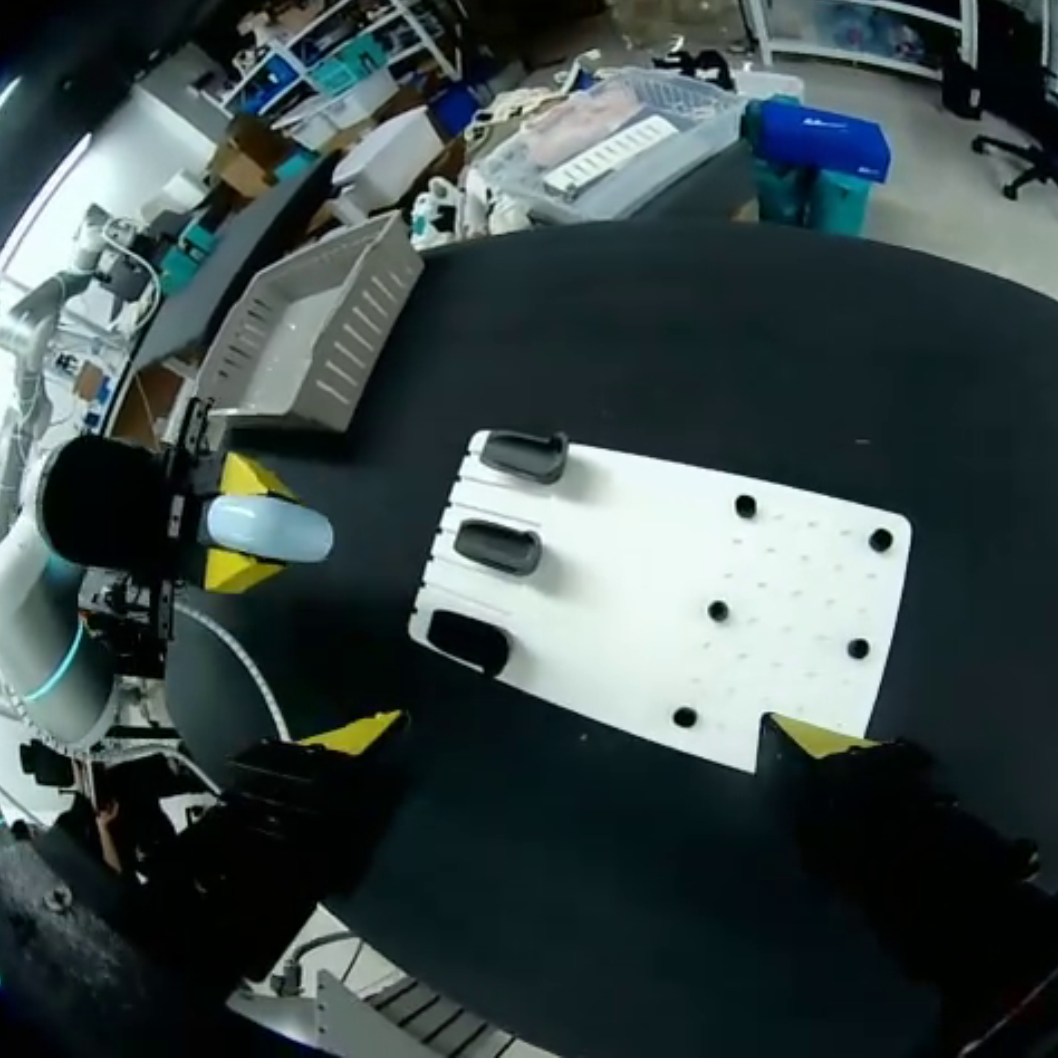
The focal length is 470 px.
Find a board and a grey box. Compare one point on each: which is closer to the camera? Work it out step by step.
Board: pixel (802, 623), depth ~ 23.3 cm
Grey box: pixel (313, 322), depth ~ 49.9 cm
Comparison: 23.3 < 49.9
Answer: board
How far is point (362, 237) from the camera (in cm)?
40.2
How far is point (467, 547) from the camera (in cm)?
28.3
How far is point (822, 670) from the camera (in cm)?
22.3
